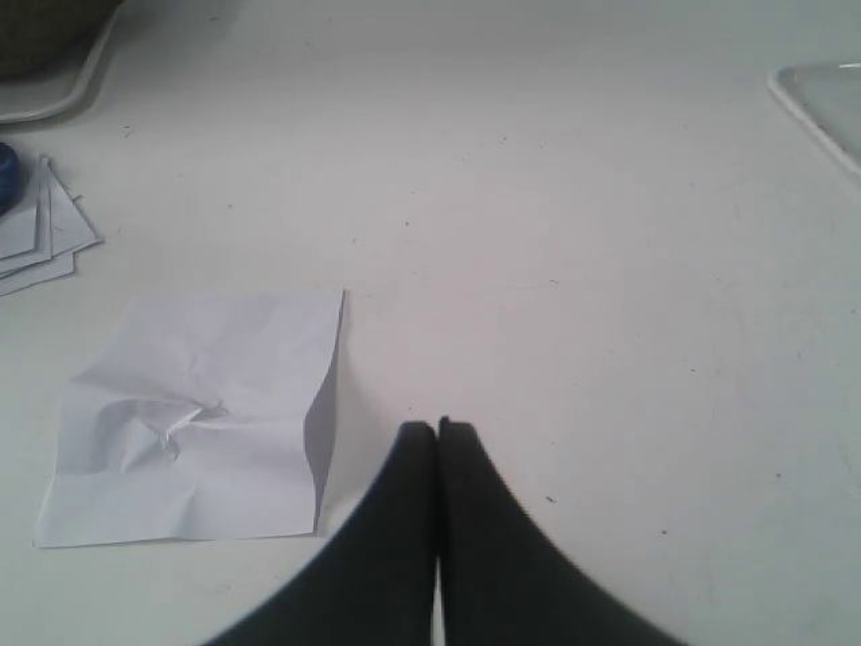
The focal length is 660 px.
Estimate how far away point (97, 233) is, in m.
0.368
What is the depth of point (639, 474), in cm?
25.7
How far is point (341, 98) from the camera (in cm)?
47.6
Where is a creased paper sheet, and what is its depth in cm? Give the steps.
Location: (203, 419)
Edges: (61, 421), (335, 415)
Apparent span = sqrt((335 - 61)**2 + (421 - 415)**2) = 274 px
Physical span ~ 10.7 cm
Depth = focal length * physical span / apparent span = 660 * 10.7 / 274 = 25.8 cm
